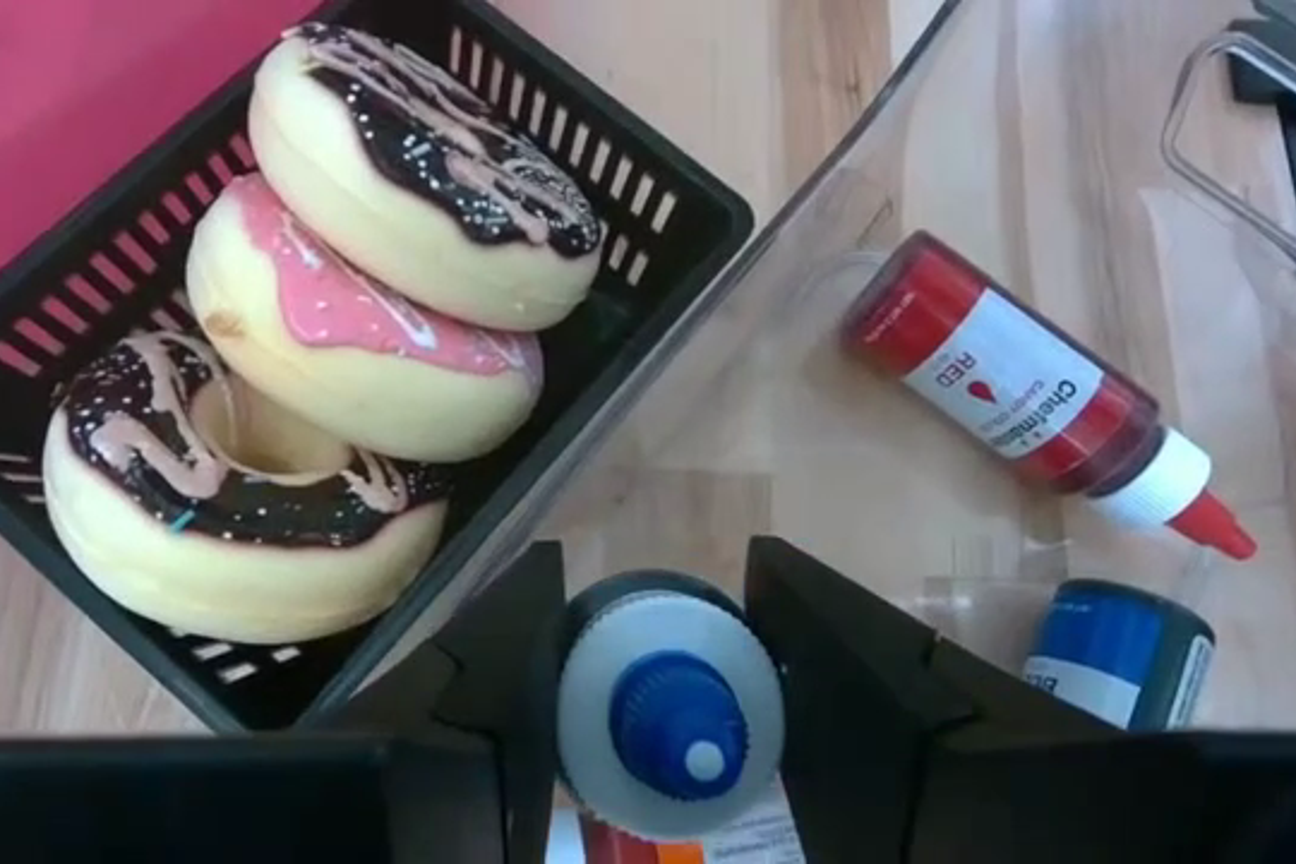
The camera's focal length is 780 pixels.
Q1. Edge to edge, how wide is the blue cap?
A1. about 1.4 centimeters

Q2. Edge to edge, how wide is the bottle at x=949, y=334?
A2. about 3.6 centimeters

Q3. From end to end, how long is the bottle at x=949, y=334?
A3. about 12.9 centimeters

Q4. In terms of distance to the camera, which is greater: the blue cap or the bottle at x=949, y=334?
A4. the bottle

